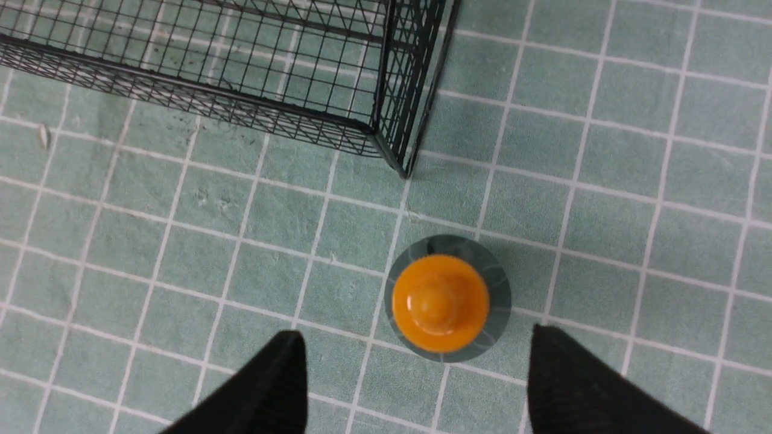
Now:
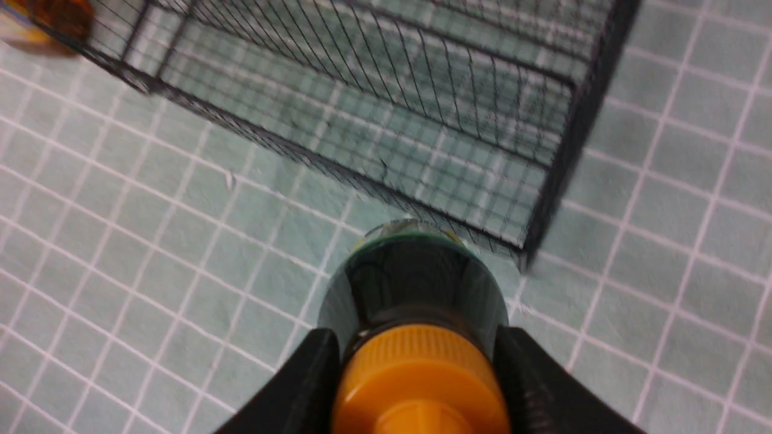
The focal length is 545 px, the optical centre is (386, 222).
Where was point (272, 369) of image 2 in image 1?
[130, 342]
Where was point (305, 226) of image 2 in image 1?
[144, 171]
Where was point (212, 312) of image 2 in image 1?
[47, 293]
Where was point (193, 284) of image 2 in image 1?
[18, 264]
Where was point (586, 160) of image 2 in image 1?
[459, 42]
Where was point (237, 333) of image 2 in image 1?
[80, 309]
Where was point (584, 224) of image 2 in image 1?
[464, 111]
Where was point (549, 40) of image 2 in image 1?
out of view
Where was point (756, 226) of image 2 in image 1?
[648, 79]
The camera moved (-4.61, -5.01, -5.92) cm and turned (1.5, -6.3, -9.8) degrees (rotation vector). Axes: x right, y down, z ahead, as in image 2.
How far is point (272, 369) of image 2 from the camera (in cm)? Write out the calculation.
Same point in image 1: (130, 342)
Lens distortion: small
Without the rotation = (130, 342) rotated by (-1.5, 6.3, 9.8) degrees = (182, 313)
Shift in x = 182 − 272 = -90 px
Pixels from centre = 182 − 386 = -204 px
Depth = (focal length × move right − pixels from centre × move ahead) / shift = (545 × (-4.61) − (-204) × (-5.92)) / (-90) = (-2512.45 − 1207.68) / (-90) = -3720.13 / (-90) = 41.3 cm
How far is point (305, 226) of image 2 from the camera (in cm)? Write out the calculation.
Same point in image 1: (144, 171)
Lens distortion: small
Without the rotation = (144, 171) rotated by (-1.5, 6.3, 9.8) degrees = (223, 153)
Shift in x = 223 − 305 = -82 px
Pixels from centre = 223 − 386 = -163 px
Depth = (focal length × move right − pixels from centre × move ahead) / shift = (545 × (-4.61) − (-163) × (-5.92)) / (-82) = (-2512.45 − 964.96) / (-82) = -3477.41 / (-82) = 42.4 cm
